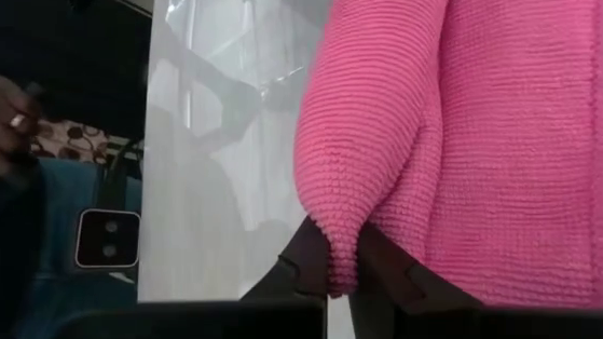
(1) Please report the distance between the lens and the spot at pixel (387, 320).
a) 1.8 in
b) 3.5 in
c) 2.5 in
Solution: c
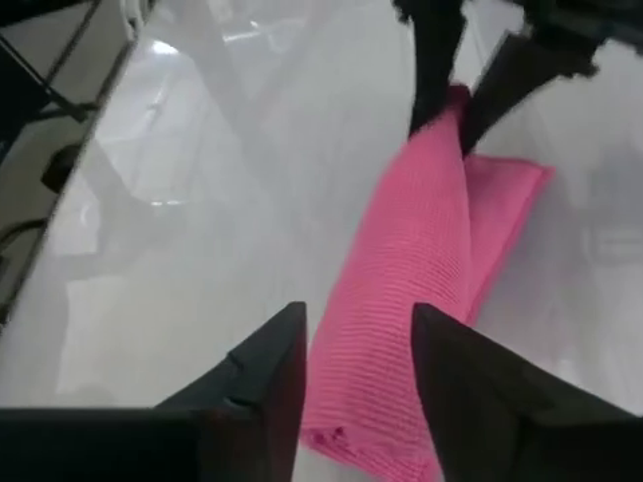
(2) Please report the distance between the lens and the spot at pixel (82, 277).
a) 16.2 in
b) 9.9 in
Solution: b
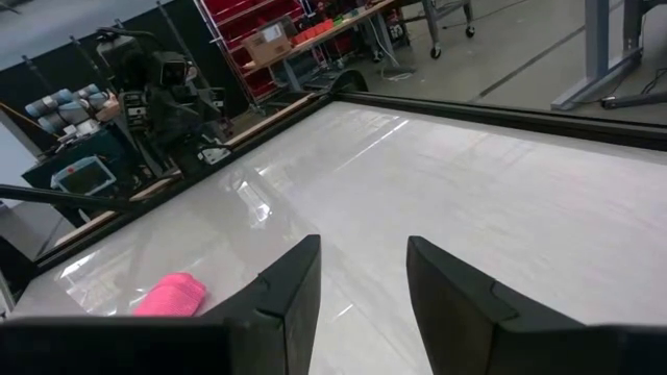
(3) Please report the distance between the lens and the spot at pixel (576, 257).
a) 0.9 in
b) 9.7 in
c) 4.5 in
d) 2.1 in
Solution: b
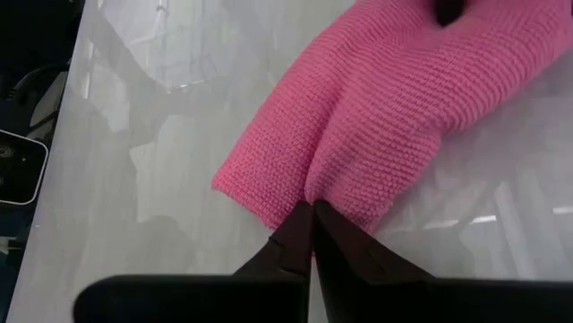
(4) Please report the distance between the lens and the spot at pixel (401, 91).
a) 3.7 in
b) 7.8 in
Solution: a
